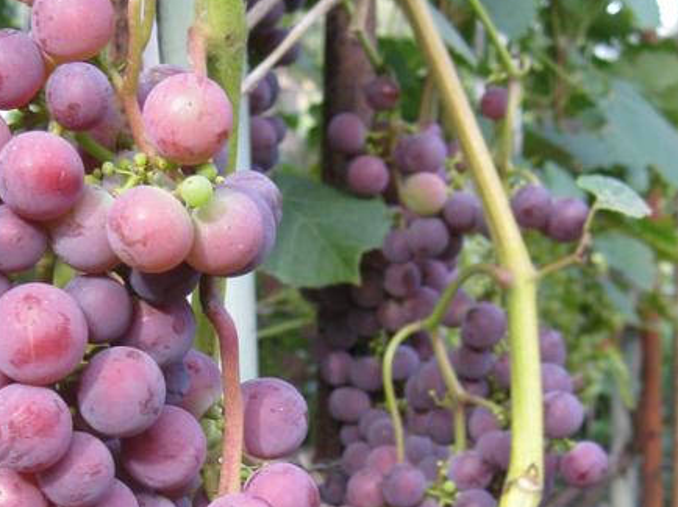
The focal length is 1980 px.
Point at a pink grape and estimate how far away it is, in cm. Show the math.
Location: (36, 334)
Endpoints: (14, 286), (57, 381)
Size in the image = sqrt((57 - 14)**2 + (381 - 286)**2) = 104 px
Actual size ~ 2.0 cm
Distance = focal length * actual size / size in the image = 1980 * 2.0 / 104 = 38.1 cm
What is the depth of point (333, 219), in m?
0.58
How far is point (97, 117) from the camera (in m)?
0.38
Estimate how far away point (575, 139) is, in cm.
74.6
